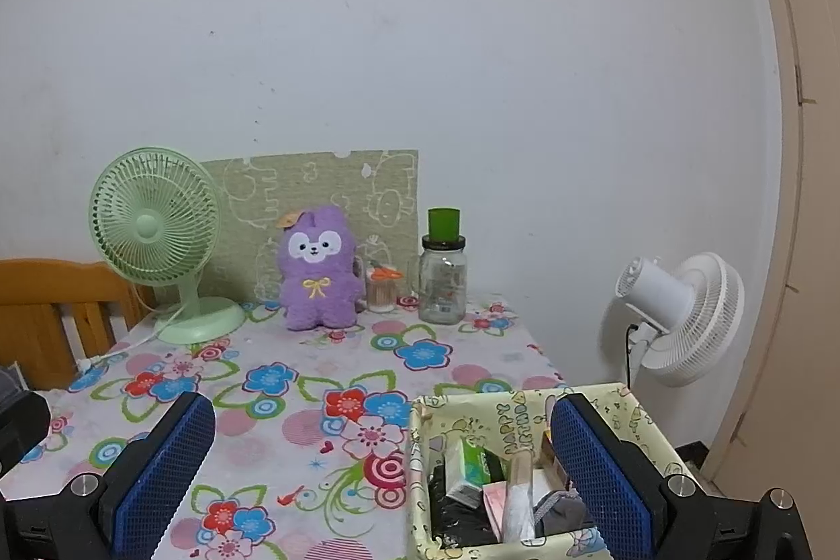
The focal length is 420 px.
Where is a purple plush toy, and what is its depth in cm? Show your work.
Pixel: (315, 257)
Edge pixels: (279, 270), (353, 265)
Apparent size = √((353 - 279)² + (270 - 265)²) = 74 px
True size ≈ 13.0 cm
Distance from the camera = focal length × true size / apparent size = 420 × 13.0 / 74 = 73.8 cm
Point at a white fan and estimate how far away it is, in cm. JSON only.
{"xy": [692, 308], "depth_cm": 64.5}
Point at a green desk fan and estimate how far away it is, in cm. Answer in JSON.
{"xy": [155, 217], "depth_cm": 53.2}
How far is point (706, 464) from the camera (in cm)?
101.7
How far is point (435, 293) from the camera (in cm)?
68.6
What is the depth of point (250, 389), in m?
0.518
